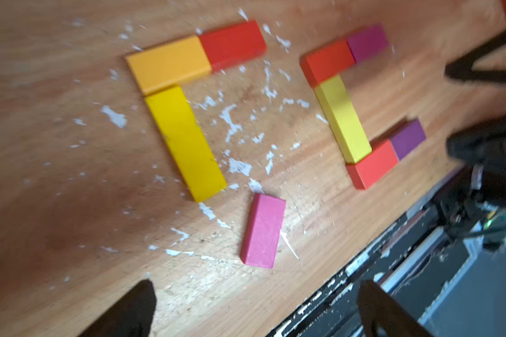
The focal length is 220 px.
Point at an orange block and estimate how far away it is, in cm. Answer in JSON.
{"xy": [324, 62], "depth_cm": 23.6}
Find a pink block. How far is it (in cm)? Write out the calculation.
Pixel: (259, 250)
Edges: (246, 227), (279, 234)
Apparent span = sqrt((279 - 246)**2 + (234 - 227)**2) = 34 px
Real span ~ 3.1 cm
Distance from the camera = focal length * real span / apparent span = 220 * 3.1 / 34 = 20.1 cm
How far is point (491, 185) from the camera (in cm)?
32.2
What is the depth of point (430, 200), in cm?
30.1
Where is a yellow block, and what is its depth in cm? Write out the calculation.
Pixel: (171, 110)
Edges: (170, 151), (203, 135)
Apparent span = sqrt((203 - 170)**2 + (151 - 135)**2) = 37 px
Real span ~ 3.0 cm
Distance from the camera = focal length * real span / apparent span = 220 * 3.0 / 37 = 17.8 cm
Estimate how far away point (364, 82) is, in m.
0.27
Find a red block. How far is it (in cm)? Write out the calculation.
Pixel: (232, 44)
Edges: (206, 55), (261, 33)
Apparent span = sqrt((261 - 206)**2 + (55 - 33)**2) = 59 px
Real span ~ 5.7 cm
Distance from the camera = focal length * real span / apparent span = 220 * 5.7 / 59 = 21.3 cm
